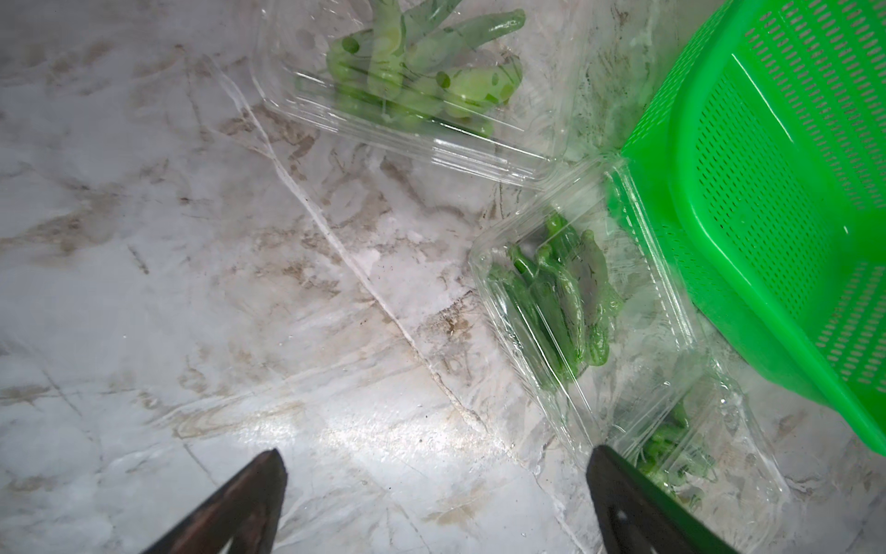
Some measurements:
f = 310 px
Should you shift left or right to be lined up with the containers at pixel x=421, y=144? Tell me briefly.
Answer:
The containers at pixel x=421, y=144 lies to the gripper's left.
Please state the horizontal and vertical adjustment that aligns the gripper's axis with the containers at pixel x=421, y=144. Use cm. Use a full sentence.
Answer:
It's 1.2 centimetres left and 7.2 centimetres up in the gripper's frame.
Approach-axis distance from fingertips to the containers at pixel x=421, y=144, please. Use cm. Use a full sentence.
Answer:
The along-axis distance from the fingertips to the containers at pixel x=421, y=144 works out to 18.2 centimetres.
